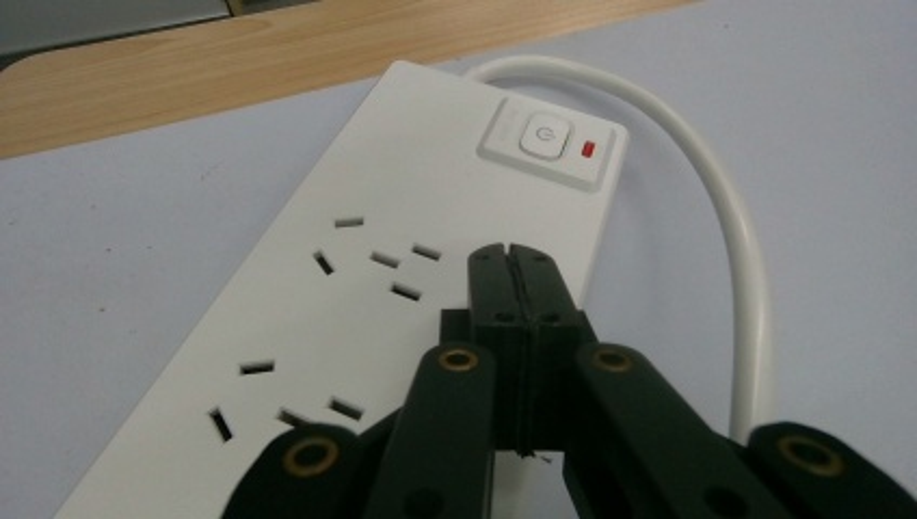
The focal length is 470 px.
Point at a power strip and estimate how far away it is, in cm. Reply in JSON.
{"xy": [463, 167], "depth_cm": 14.2}
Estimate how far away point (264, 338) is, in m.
0.11
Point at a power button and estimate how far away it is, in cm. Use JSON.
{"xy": [546, 135], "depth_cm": 14.5}
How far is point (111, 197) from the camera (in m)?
0.16
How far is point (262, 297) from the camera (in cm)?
11.8
